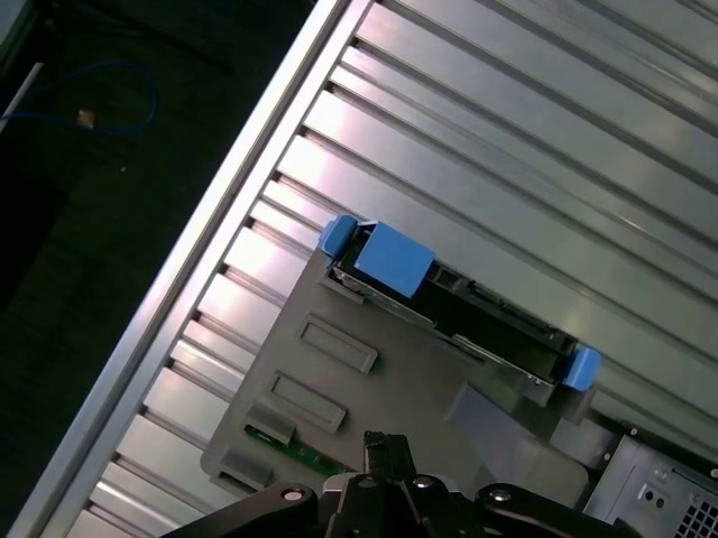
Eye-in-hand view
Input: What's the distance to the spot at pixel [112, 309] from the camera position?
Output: around 112.9 cm
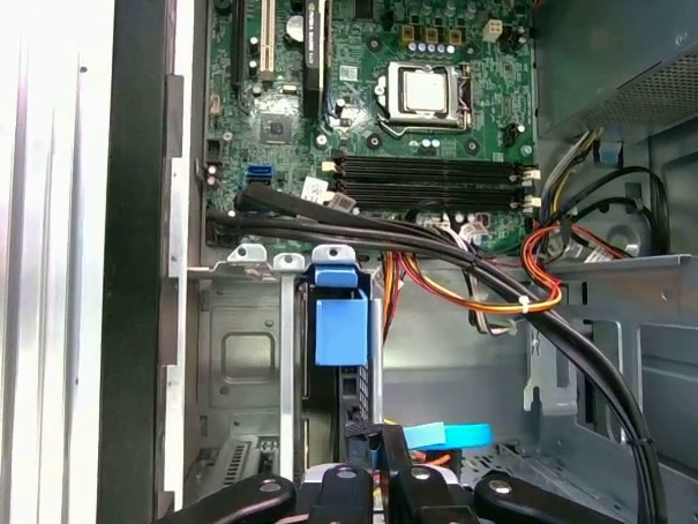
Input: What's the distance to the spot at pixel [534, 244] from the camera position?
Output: around 32.1 cm
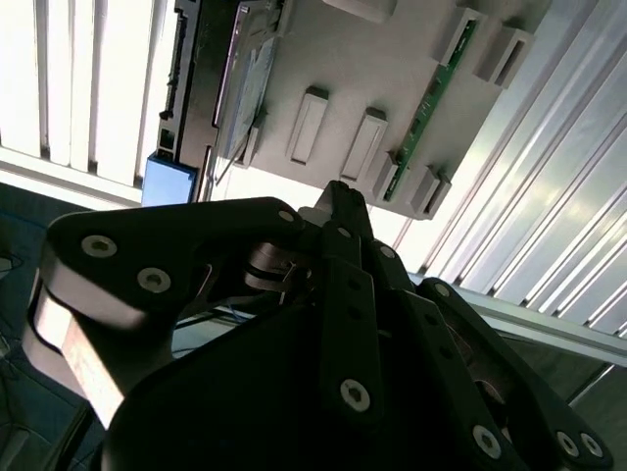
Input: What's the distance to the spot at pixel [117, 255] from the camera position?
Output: around 7.5 cm
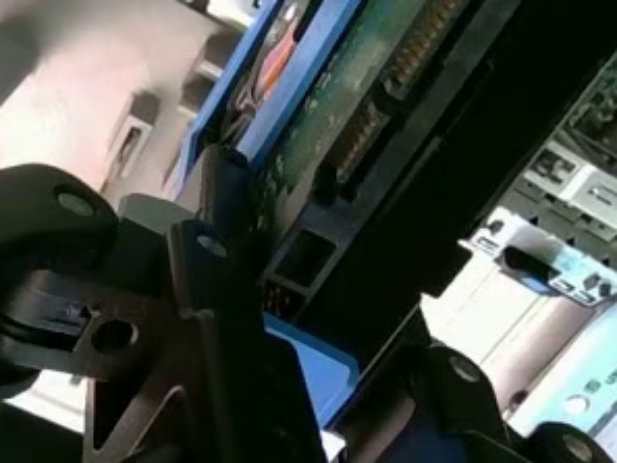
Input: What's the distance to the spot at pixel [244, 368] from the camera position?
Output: around 9.1 cm
